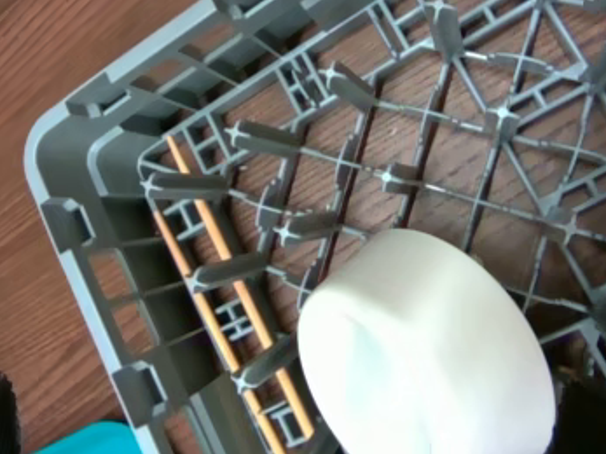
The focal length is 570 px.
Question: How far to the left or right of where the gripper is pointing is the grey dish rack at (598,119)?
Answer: 15.8 centimetres right.

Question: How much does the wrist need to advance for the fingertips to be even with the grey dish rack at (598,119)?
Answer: 20.7 centimetres.

